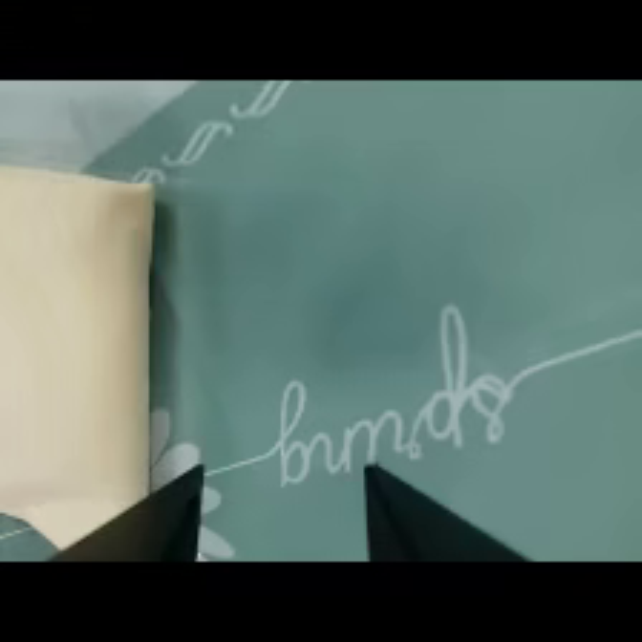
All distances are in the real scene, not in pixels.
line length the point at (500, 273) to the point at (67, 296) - 0.155m.
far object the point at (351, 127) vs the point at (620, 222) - The point at (351, 127).
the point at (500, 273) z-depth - 0.195m.
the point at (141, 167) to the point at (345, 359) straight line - 0.112m.
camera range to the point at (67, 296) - 0.249m.
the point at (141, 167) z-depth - 0.257m.
